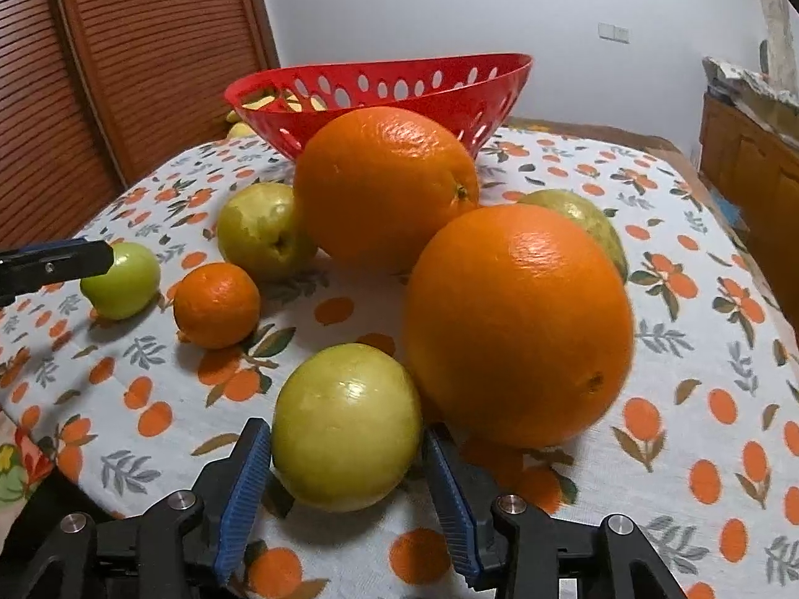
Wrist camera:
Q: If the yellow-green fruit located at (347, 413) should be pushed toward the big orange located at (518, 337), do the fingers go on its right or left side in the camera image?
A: left
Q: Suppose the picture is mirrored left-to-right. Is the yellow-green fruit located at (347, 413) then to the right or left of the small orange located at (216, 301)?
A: left
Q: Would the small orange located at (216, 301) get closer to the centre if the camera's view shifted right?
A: no
